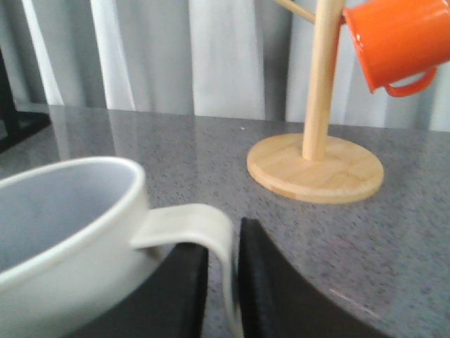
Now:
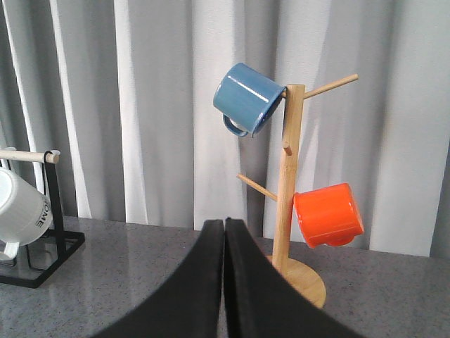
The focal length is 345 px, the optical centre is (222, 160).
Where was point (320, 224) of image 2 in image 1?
[394, 43]
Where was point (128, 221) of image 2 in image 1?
[109, 107]
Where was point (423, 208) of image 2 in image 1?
out of view
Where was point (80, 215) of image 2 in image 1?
[49, 103]
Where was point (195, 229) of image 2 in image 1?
[196, 114]
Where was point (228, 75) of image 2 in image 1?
out of view
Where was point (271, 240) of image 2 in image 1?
[297, 124]
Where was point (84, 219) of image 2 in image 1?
[52, 106]
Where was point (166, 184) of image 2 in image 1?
[157, 56]
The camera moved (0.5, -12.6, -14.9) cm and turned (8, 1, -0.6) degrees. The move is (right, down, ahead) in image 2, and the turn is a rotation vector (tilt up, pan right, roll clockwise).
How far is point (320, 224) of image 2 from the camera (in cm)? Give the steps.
Match in image 1: (394, 43)
Lens distortion: small
Without the rotation = (394, 43) rotated by (-8, -1, 0.6) degrees = (382, 97)
Shift in y = 97 - 224 = -127 px
Pixels from centre = 97 - 160 = -63 px
Depth = (focal length * move down - pixels from centre * move ahead) / shift = (345 * (-12.6) - (-63) * (-14.9)) / (-127) = (-4347 - 938.7) / (-127) = -5285.7 / (-127) = 41.6 cm
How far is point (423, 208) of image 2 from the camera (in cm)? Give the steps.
Match in image 1: out of view, so can't triangulate
Estimated depth ≈ 55.0 cm
